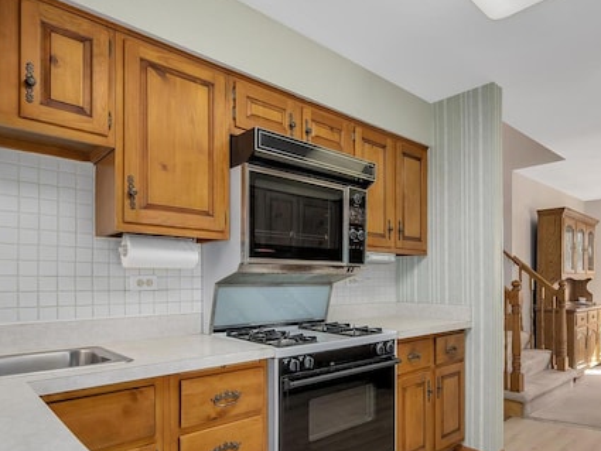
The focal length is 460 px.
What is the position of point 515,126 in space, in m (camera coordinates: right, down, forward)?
(1.82, -0.83, 3.76)

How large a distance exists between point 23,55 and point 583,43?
8.62 feet

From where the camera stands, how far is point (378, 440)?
2.25 m

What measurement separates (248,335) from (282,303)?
42 cm

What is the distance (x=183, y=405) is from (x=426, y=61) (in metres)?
2.27

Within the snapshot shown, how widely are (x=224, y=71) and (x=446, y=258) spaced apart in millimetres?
1875

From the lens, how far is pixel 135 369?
5.18 feet

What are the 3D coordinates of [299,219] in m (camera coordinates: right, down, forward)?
(0.00, -0.02, 2.33)

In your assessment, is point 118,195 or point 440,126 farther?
point 440,126

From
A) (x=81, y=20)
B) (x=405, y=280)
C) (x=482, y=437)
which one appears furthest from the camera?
(x=405, y=280)

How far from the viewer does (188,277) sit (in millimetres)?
2359

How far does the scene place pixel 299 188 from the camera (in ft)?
7.70

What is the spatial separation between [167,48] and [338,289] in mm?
1716

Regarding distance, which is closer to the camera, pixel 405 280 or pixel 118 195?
pixel 118 195

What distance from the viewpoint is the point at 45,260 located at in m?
1.98

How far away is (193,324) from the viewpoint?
2326 millimetres

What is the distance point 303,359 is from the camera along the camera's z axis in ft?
6.40

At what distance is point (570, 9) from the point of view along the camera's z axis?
2.16 metres

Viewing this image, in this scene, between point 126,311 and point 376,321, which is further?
point 376,321

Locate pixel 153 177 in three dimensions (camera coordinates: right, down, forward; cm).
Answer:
(-60, -19, 201)

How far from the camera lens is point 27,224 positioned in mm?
1965

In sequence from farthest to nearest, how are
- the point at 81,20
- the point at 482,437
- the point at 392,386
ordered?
1. the point at 482,437
2. the point at 392,386
3. the point at 81,20

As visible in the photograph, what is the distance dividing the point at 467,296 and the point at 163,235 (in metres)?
1.99
